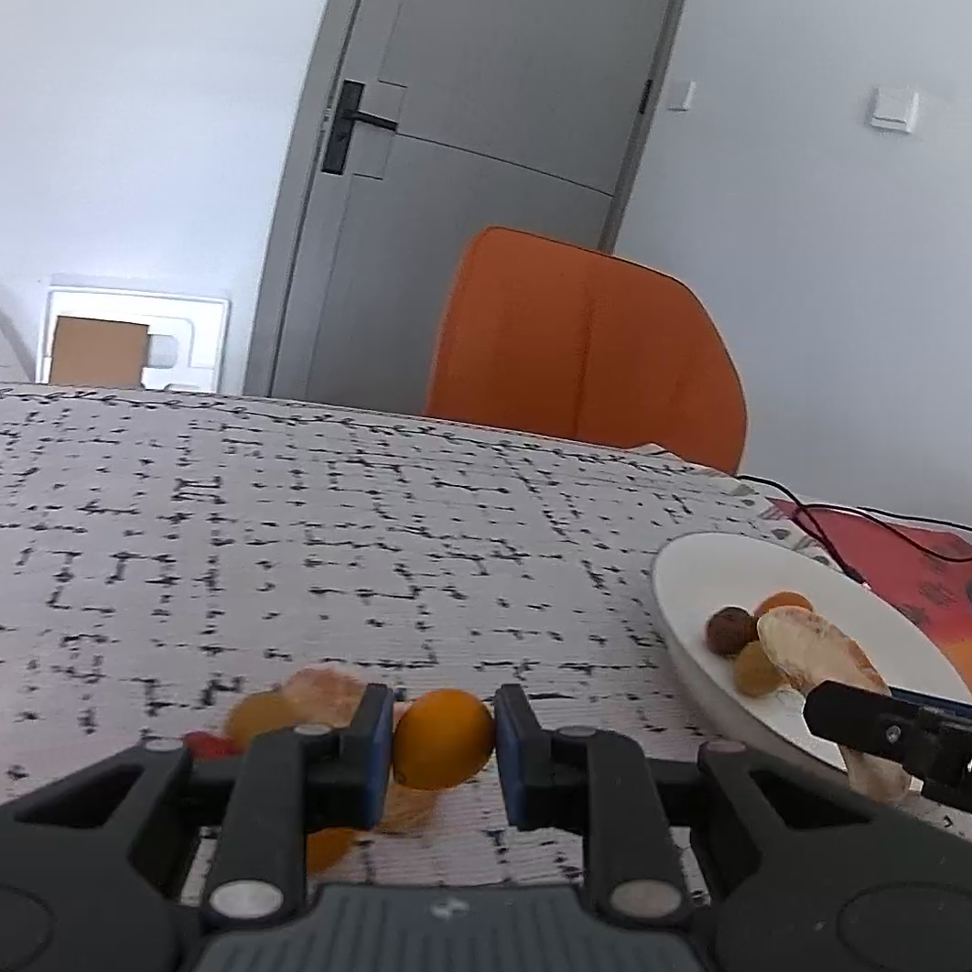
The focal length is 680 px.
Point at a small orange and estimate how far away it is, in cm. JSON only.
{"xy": [446, 730], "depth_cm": 13.2}
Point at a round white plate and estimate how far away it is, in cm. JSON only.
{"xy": [700, 574], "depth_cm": 34.9}
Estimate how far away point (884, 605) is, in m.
0.358
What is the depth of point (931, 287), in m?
0.815
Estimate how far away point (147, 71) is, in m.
1.170
